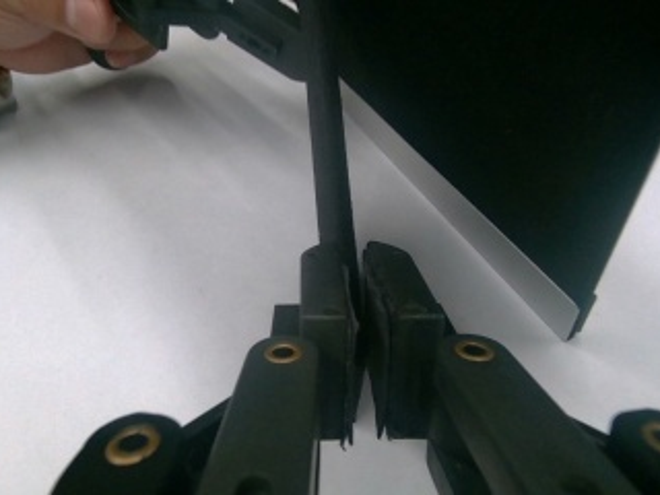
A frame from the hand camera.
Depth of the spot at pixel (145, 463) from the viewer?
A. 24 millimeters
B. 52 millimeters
B.
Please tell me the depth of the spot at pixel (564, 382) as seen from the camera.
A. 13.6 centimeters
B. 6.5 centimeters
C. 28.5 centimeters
A.
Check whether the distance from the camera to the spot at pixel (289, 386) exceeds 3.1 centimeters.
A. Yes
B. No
A.
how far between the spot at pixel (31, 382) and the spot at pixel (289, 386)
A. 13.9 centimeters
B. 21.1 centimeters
A.
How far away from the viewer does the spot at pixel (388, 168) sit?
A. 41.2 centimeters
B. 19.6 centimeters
B.
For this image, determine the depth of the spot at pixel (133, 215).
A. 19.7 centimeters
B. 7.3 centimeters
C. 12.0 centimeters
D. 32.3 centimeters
A.
